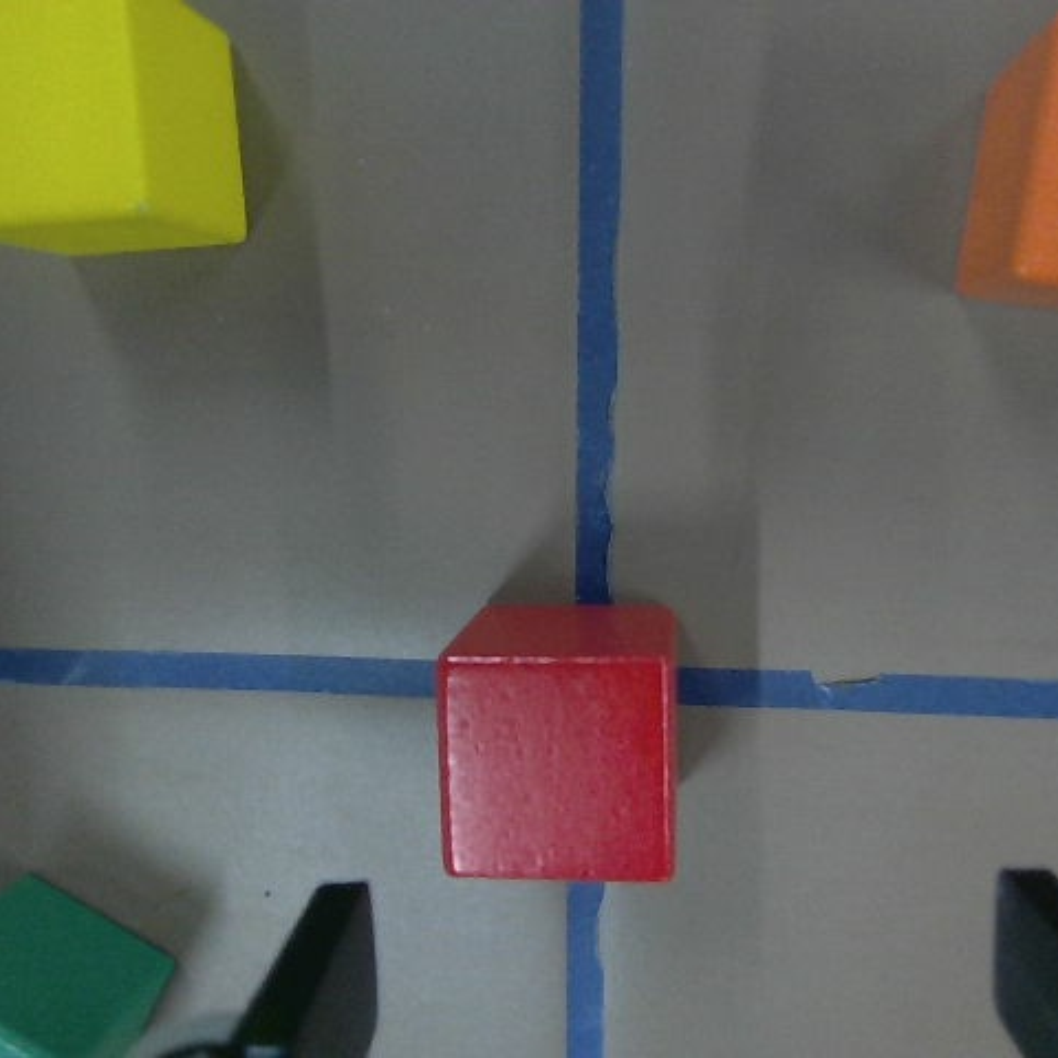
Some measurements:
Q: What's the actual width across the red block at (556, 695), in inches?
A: The real-world width of the red block at (556, 695) is close to 1.9 in.
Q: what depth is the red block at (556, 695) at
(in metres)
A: Looking through the camera, the red block at (556, 695) is about 0.210 m away.
